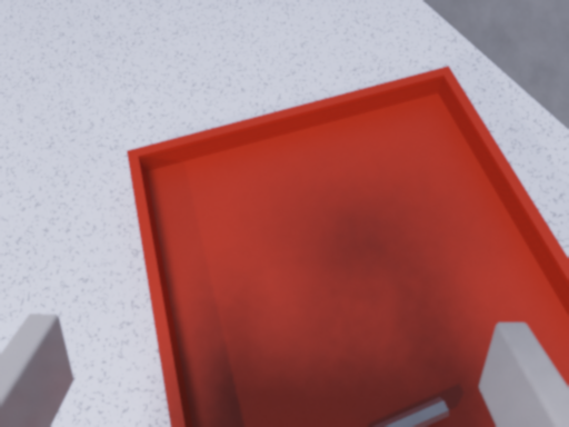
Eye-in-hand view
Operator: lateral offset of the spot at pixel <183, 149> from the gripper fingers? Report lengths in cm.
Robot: left: 5 cm
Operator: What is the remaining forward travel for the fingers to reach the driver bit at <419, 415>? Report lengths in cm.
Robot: 6 cm
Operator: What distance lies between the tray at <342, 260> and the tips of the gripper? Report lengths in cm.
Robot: 15 cm
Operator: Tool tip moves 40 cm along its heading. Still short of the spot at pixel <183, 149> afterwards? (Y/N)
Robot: N
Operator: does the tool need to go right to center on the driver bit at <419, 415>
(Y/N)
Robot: Y
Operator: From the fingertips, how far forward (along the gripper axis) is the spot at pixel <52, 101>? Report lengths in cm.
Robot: 23 cm
